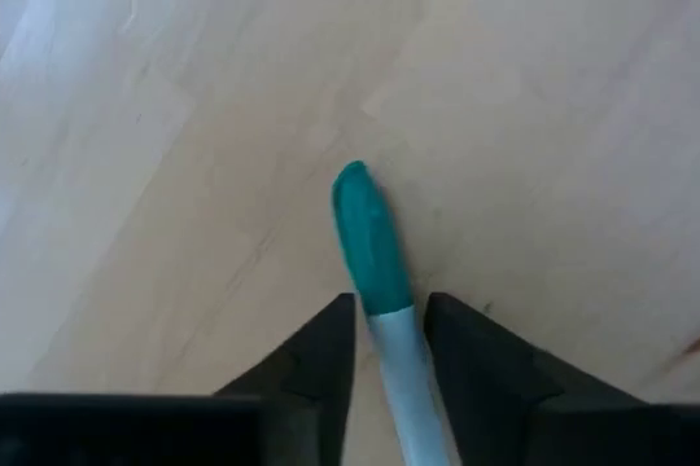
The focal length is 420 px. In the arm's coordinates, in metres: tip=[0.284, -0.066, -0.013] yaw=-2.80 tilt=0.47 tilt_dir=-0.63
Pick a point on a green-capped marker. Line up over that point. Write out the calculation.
Green-capped marker: pixel (371, 253)
Going straight down, the gripper lands at: (381, 310)
Offset right in the picture ~ 0.001 m
Offset up in the picture ~ 0.015 m
Picture right, in the arm's axes = (cos(yaw), sin(yaw)) = (cos(-2.80), sin(-2.80)) = (-0.942, -0.335)
Picture up, in the arm's axes = (-sin(yaw), cos(yaw)) = (0.335, -0.942)
Move = offset right * picture right + offset up * picture up = 0.001 * (-0.942, -0.335) + 0.015 * (0.335, -0.942) = (0.004, -0.014) m
Goal = tip + move = (0.284, -0.066) + (0.004, -0.014) = (0.288, -0.080) m
Distance to move = sqrt(0.004**2 + (-0.014)**2) = 0.015 m
Lined up before moving (within 0.02 m)? 0.015 < 0.02, so yes
